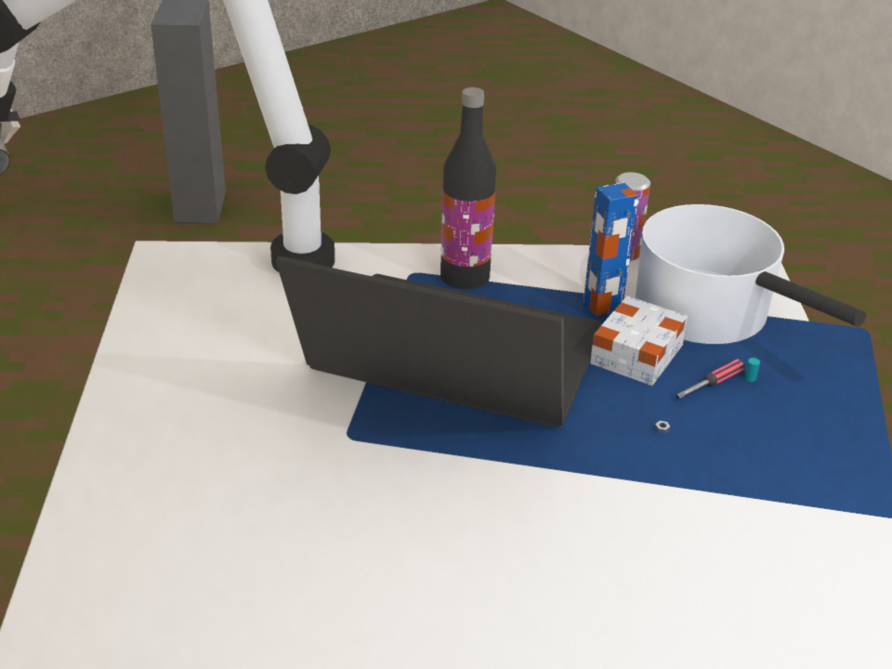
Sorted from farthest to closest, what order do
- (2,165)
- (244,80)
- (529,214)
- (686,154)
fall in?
(244,80) → (686,154) → (529,214) → (2,165)

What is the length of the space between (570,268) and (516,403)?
1.286ft

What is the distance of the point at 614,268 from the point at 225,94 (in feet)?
9.985

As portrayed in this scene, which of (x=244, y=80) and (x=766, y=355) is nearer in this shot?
(x=766, y=355)

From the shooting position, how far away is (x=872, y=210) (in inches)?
152.30

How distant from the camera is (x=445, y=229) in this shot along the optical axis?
1.762 metres

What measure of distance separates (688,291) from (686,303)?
2.0 cm

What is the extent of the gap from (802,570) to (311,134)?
901 mm

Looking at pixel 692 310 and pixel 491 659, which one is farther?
pixel 692 310

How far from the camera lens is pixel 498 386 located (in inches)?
59.41

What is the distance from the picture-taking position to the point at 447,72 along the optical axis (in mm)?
4663

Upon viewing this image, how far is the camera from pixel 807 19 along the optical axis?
13.421 ft

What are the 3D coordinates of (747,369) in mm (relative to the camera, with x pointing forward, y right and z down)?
(1629, 409, 47)

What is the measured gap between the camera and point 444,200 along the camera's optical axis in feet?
5.704

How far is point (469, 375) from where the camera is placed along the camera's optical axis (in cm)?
151.2

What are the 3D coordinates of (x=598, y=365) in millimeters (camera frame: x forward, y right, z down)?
(1650, 210, 43)

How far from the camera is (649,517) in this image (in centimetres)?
141.6

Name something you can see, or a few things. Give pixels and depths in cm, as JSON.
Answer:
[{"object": "pot", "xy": [722, 254], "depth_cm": 183.0}]
